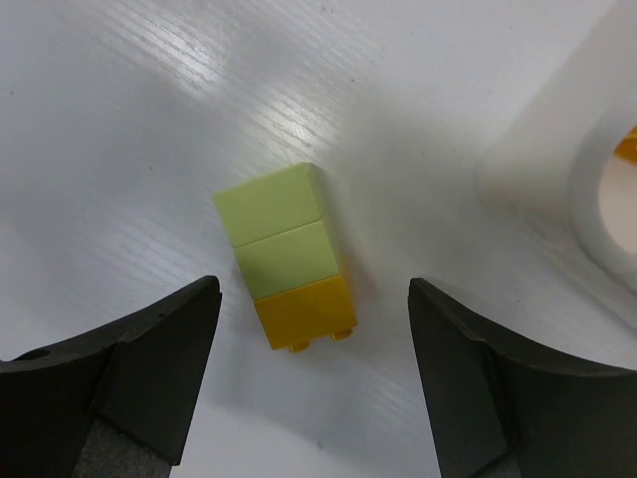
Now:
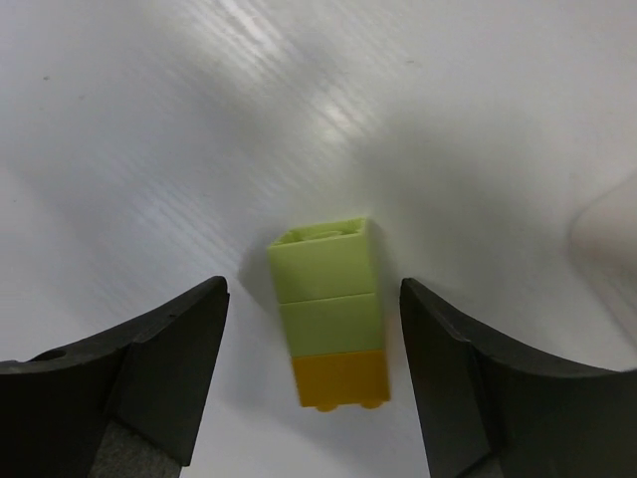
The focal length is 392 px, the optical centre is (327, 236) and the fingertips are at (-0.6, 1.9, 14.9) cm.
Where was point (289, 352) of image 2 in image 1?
[251, 296]
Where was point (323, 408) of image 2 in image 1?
[296, 347]
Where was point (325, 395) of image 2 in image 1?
[295, 335]
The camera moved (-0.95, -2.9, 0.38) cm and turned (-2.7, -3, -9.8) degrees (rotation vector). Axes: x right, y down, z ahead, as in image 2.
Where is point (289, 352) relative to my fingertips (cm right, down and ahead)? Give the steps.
Same point in image 1: (251, 296)
Lens distortion: small
Corrected for the turn = (251, 296) rotated by (2.7, 3, 9.8) degrees = (265, 265)
Parallax in y = 265 − 352 = -87 px
Pixels from centre = 265 − 236 = 29 px
Depth = (focal length × move down − pixels from centre × move ahead) ÷ parallax = (392 × (-2.9) − 29 × 0.38) ÷ (-87) = (-1136.8 − 11.02) ÷ (-87) = -1147.82 ÷ (-87) = 13.2 cm
Right of the camera = (x − centre x) × depth ÷ focal length = (289 − 327) × 13.2 ÷ 392 = -1.3 cm
Down from the camera = (y − centre y) × depth ÷ focal length = (352 − 236) × 13.2 ÷ 392 = 3.9 cm
Offset = (right, down, depth) − fingertips = (-1.3, 3.9, 13.2) − (-0.6, 1.9, 14.9) = (-0.7, 2.0, -1.7) cm
Would the fingertips close on that exact spot? maybe
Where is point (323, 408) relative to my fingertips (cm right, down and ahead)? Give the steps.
Same point in image 1: (296, 347)
Lens distortion: small
Corrected for the turn = (296, 347) rotated by (2.7, 3, 9.8) degrees = (300, 322)
Parallax in y = 322 − 408 = -86 px
Pixels from centre = 322 − 236 = 86 px
Depth = (focal length × move down − pixels from centre × move ahead) ÷ parallax = (392 × (-2.9) − 86 × 0.38) ÷ (-86) = (-1136.8 − 32.68) ÷ (-86) = -1169.48 ÷ (-86) = 13.6 cm
Right of the camera = (x − centre x) × depth ÷ focal length = (323 − 327) × 13.6 ÷ 392 = -0.1 cm
Down from the camera = (y − centre y) × depth ÷ focal length = (408 − 236) × 13.6 ÷ 392 = 6.0 cm
Offset = (right, down, depth) − fingertips = (-0.1, 6.0, 13.6) − (-0.6, 1.9, 14.9) = (0.5, 4.1, -1.3) cm
Would the fingertips close on that exact spot? maybe
